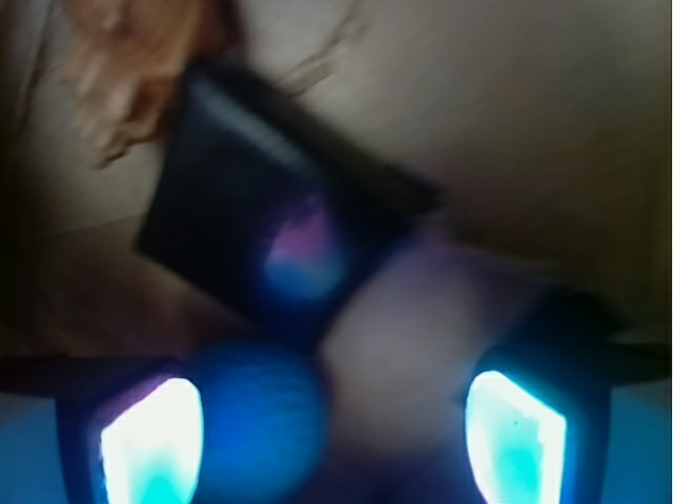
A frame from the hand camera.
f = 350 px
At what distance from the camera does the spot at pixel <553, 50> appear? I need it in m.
0.085
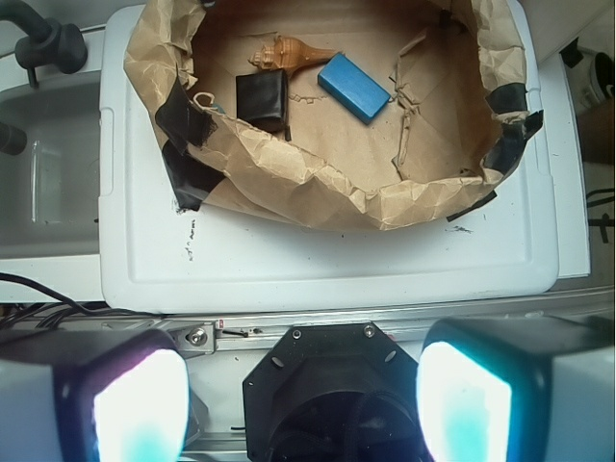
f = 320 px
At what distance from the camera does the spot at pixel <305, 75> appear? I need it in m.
0.285
